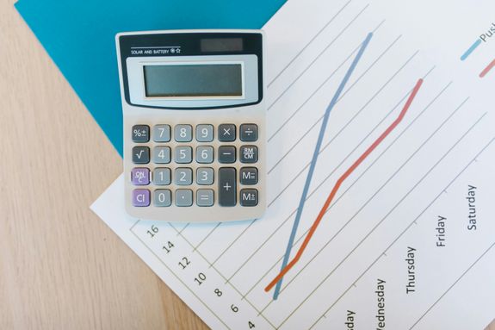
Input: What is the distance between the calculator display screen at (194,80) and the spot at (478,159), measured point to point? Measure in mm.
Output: 227
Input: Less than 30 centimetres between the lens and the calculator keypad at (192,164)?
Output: no
